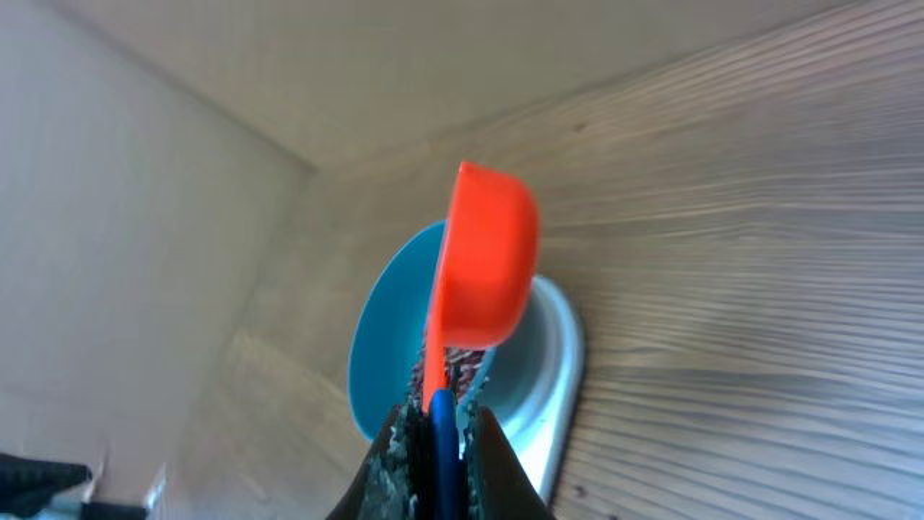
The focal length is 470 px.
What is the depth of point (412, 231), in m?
0.620
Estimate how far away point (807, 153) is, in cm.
29.4
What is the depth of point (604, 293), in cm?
35.9
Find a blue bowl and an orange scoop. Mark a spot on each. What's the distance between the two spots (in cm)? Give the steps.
Blue bowl: at (393, 318), depth ≈ 41.2 cm
Orange scoop: at (485, 267), depth ≈ 13.0 cm
Gap across the image ≈ 8.2 cm
Depth gap = 41.2 - 13.0 = 28.2 cm
Distance = sqrt(gap across the image^2 + depth gap^2) = sqrt(8.2^2 + 28.2^2) = 29.4 cm
